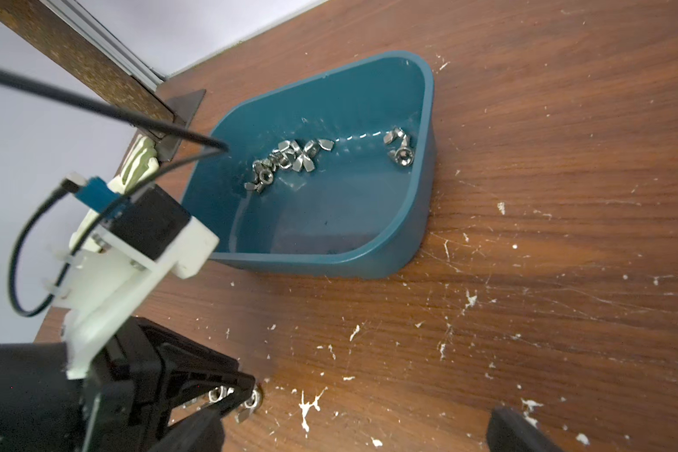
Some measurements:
How far are the gripper fingertips from the dark teal storage box at x=338, y=221 in centimetres? Tell me briefly. 19.9 centimetres from the fingertips.
